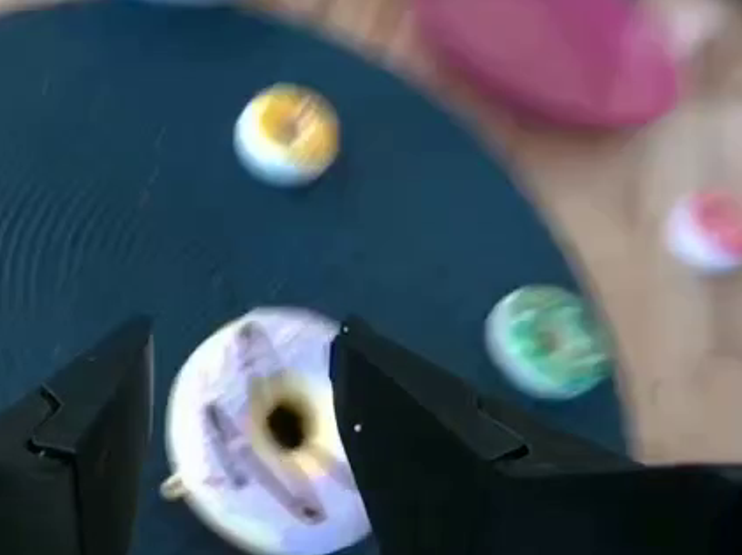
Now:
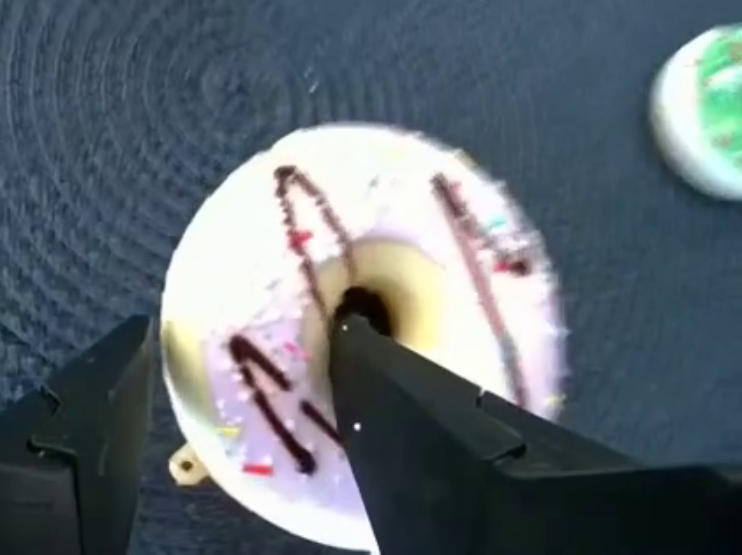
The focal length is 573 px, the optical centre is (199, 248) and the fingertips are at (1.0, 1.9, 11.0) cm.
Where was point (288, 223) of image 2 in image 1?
[246, 352]
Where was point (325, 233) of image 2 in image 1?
[268, 360]
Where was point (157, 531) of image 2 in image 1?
out of view
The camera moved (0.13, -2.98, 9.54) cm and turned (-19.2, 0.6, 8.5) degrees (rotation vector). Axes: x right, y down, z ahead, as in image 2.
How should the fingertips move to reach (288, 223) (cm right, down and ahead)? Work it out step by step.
Same point in image 1: (246, 352)
Lens distortion: small
Corrected for the turn = (246, 352) rotated by (19.2, -0.6, -8.5) degrees = (240, 151)
Shift in y = 151 - 223 = -72 px
Pixels from centre = 151 - 248 = -97 px
Depth = (focal length * move down - pixels from centre * move ahead) / shift = (573 * (-2.98) - (-97) * 9.54) / (-72) = (-1707.54 - (-925.38)) / (-72) = -782.16 / (-72) = 10.9 cm
Right of the camera = (x - centre x) * depth / focal length = (288 - 199) * 10.9 / 573 = 1.7 cm
Down from the camera = (y - centre y) * depth / focal length = (223 - 248) * 10.9 / 573 = -0.5 cm
Offset = (right, down, depth) - fingertips = (1.7, -0.5, 10.9) - (1.0, 1.9, 11.0) = (0.7, -2.4, -0.1) cm
Is that point where the fingertips would close? no
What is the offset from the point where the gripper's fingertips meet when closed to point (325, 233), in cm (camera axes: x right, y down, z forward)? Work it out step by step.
Same point in image 1: (268, 360)
Lens distortion: small
Corrected for the turn = (268, 360) rotated by (19.2, -0.6, -8.5) degrees = (263, 156)
Shift in y = 156 - 233 = -77 px
Pixels from centre = 156 - 248 = -92 px
Depth = (focal length * move down - pixels from centre * move ahead) / shift = (573 * (-2.98) - (-92) * 9.54) / (-77) = (-1707.54 - (-877.68)) / (-77) = -829.86 / (-77) = 10.8 cm
Right of the camera = (x - centre x) * depth / focal length = (325 - 199) * 10.8 / 573 = 2.4 cm
Down from the camera = (y - centre y) * depth / focal length = (233 - 248) * 10.8 / 573 = -0.3 cm
Offset = (right, down, depth) - fingertips = (2.4, -0.3, 10.8) - (1.0, 1.9, 11.0) = (1.4, -2.2, -0.2) cm
Is that point where the fingertips would close? no
